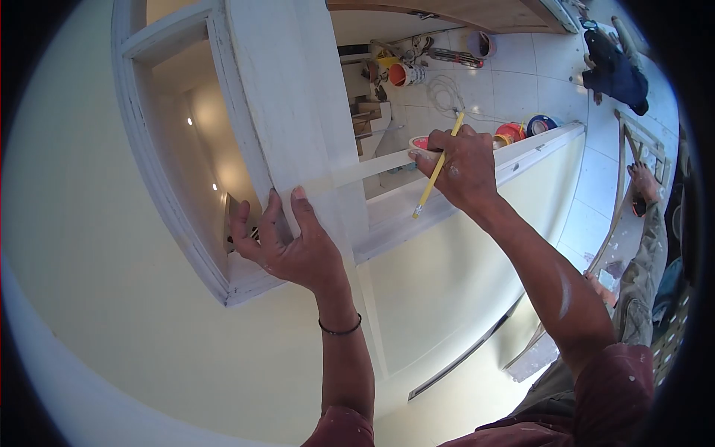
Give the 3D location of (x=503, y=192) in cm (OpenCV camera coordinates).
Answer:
(41.5, -10.0, 51.2)

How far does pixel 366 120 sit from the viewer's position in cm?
323.6

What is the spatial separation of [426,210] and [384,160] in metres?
0.161

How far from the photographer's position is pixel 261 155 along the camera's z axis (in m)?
0.241

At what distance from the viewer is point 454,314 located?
2.403ft

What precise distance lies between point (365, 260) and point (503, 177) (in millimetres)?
452

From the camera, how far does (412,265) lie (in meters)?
0.453

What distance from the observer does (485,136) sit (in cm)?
27.3

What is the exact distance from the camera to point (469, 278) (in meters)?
0.637

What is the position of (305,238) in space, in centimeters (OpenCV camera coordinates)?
(-5.0, 1.0, 25.6)

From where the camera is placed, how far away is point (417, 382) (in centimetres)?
122.9

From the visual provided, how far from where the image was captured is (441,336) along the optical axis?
0.791m

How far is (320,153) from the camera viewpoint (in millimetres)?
264

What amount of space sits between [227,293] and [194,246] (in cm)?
9.5

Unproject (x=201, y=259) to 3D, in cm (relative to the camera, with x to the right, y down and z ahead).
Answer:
(-20.1, 4.1, 26.2)
